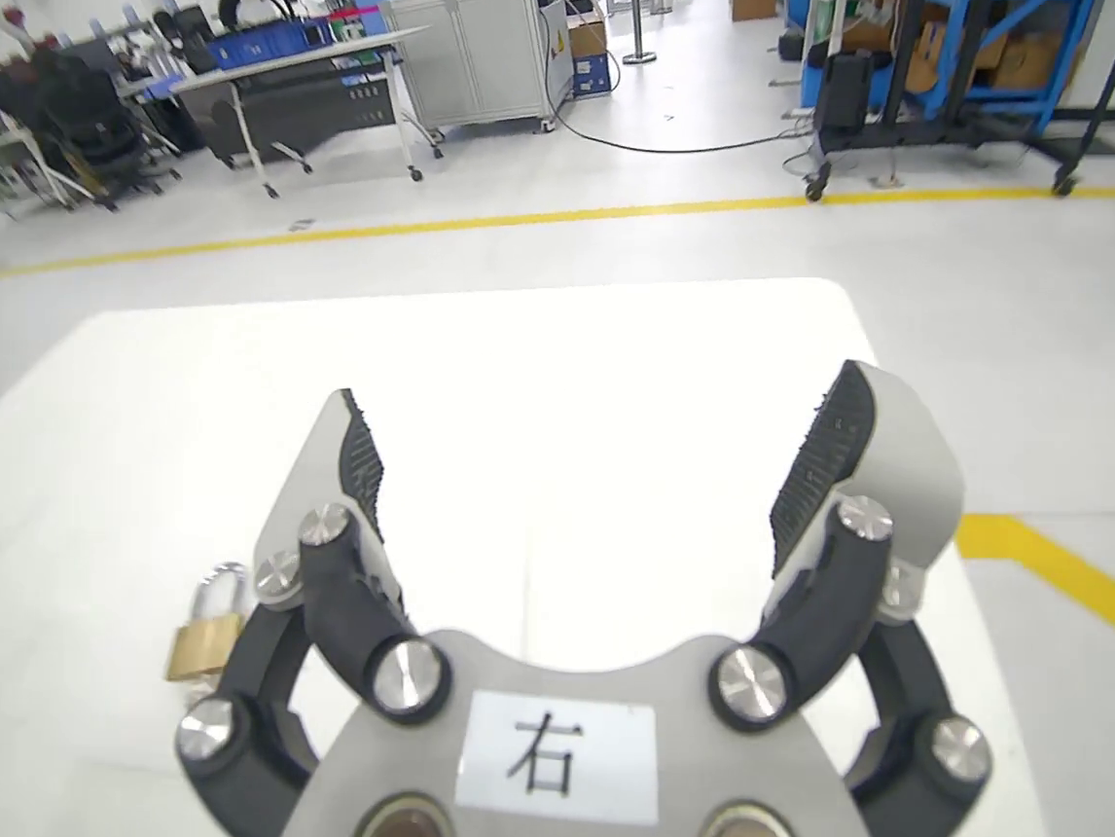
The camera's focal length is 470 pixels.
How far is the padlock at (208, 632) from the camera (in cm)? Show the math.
Real size ≈ 7.7 cm
Edges: (188, 679), (239, 564)
Apparent size = √((239 − 188)² + (679 − 564)²) = 126 px
Distance = focal length × real size / apparent size = 470 × 7.7 / 126 = 28.7 cm
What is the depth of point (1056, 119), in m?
2.12
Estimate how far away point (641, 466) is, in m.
0.34
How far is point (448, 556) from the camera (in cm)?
30.9
